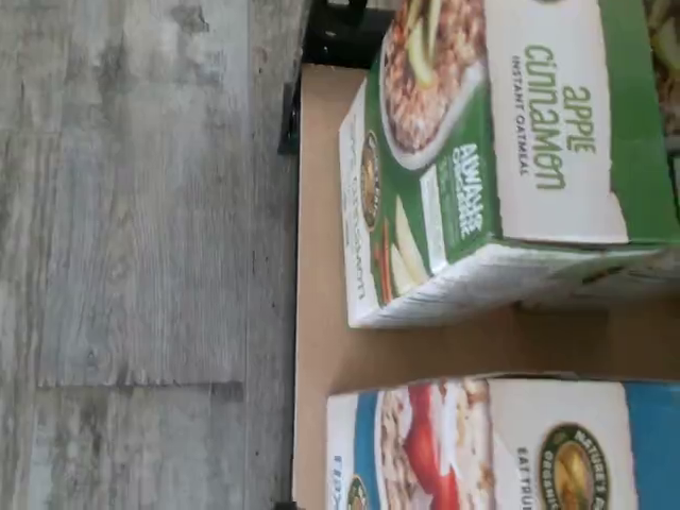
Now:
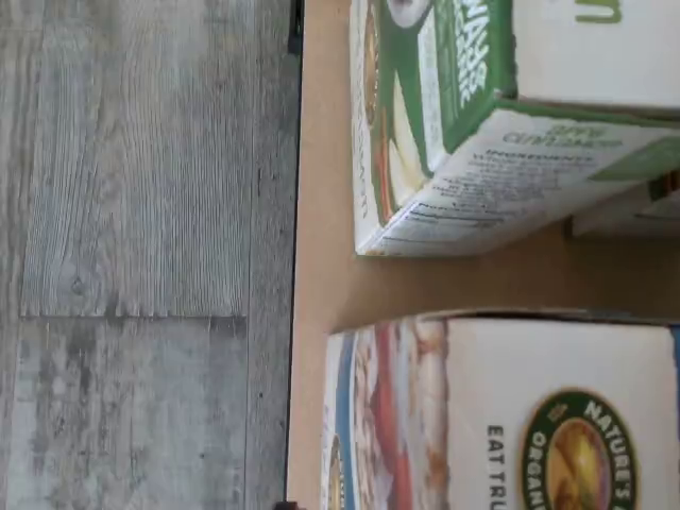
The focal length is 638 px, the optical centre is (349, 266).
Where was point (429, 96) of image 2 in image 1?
[432, 222]
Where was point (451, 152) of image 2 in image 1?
[451, 263]
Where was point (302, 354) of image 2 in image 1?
[303, 413]
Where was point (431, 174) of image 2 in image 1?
[433, 275]
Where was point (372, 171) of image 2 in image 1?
[371, 264]
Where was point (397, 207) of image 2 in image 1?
[398, 295]
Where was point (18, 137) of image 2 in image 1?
[37, 225]
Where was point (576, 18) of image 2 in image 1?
[536, 186]
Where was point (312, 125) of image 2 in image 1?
[309, 220]
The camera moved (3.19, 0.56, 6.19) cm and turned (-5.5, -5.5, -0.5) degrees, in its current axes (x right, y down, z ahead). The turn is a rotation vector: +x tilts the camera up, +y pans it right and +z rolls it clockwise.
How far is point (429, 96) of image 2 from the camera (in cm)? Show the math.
Match in image 1: (432, 222)
Lens distortion: small
Corrected for the turn = (432, 222) rotated by (5.5, 5.5, 0.5) degrees = (497, 160)
Shift in x = 497 - 429 = 68 px
Pixels from centre = 497 - 349 = 148 px
Depth = (focal length · move right - pixels from centre · move ahead) / shift = (638 · 3.19 - 148 · 6.19) / 68 = (2035.22 - 916.12) / 68 = 1119.1 / 68 = 16.5 cm
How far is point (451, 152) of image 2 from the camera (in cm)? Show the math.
Match in image 1: (451, 263)
Lens distortion: small
Corrected for the turn = (451, 263) rotated by (5.5, 5.5, 0.5) degrees = (516, 202)
Shift in x = 516 - 451 = 65 px
Pixels from centre = 516 - 349 = 167 px
Depth = (focal length · move right - pixels from centre · move ahead) / shift = (638 · 3.19 - 167 · 6.19) / 65 = (2035.22 - 1033.73) / 65 = 1001.49 / 65 = 15.4 cm
